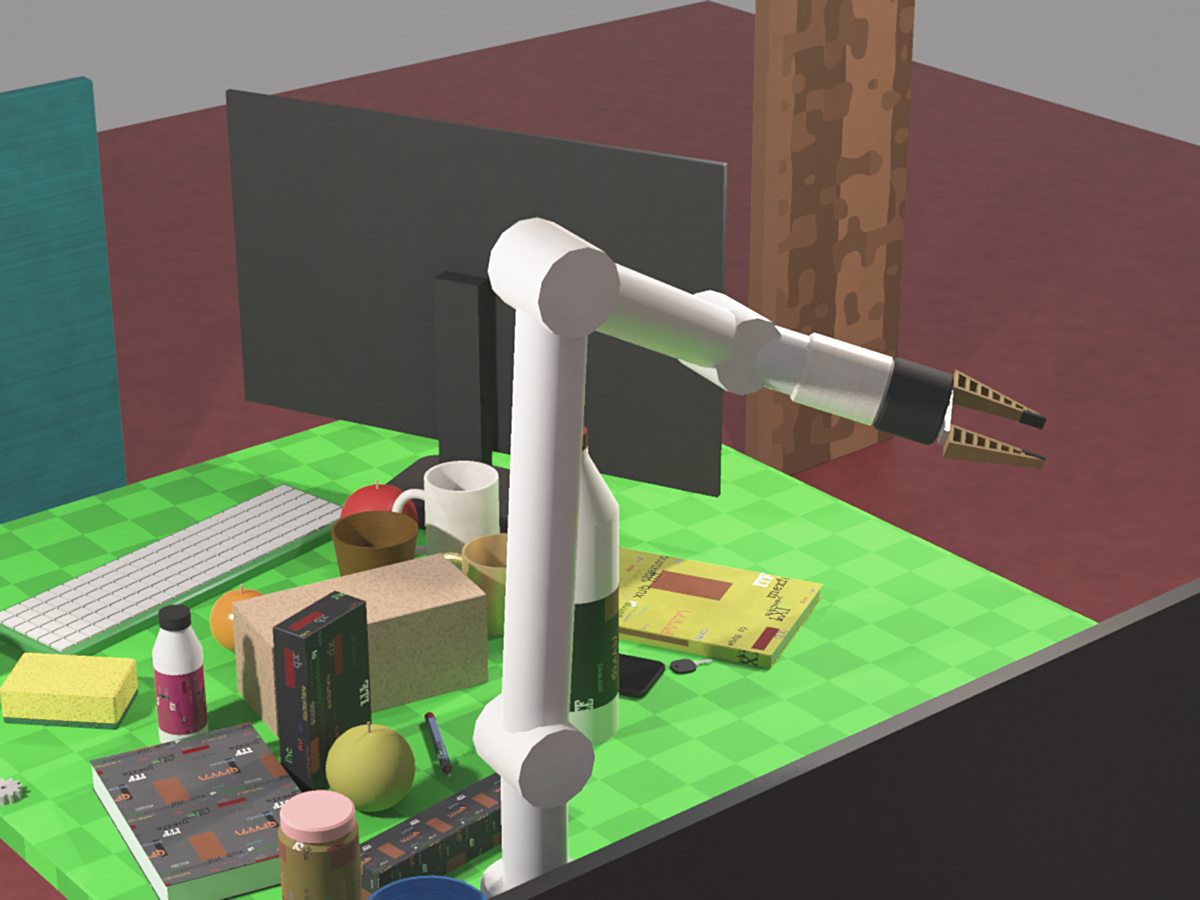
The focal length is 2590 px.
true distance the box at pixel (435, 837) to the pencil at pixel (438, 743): 0.2 meters
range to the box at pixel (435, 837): 2.3 meters
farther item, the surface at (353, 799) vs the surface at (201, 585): The surface at (201, 585)
